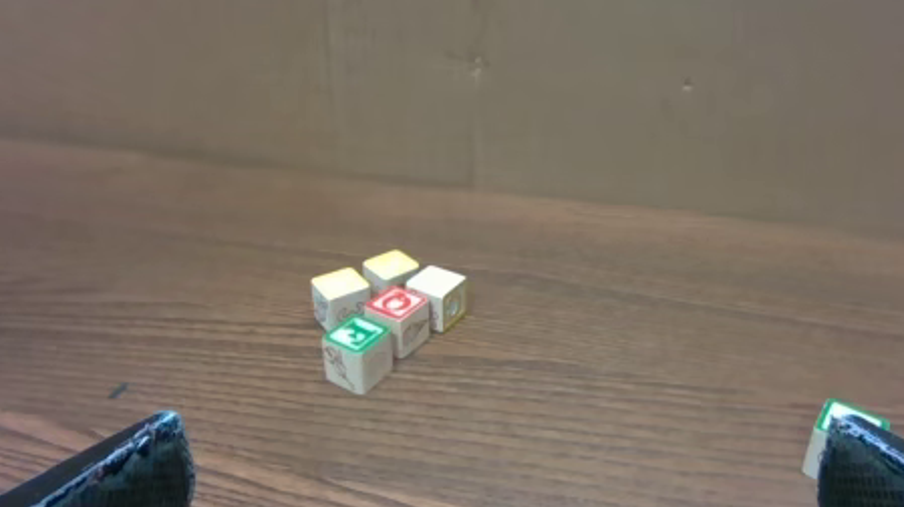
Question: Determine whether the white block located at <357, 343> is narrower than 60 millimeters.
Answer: Yes.

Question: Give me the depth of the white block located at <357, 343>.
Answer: 374 millimeters.

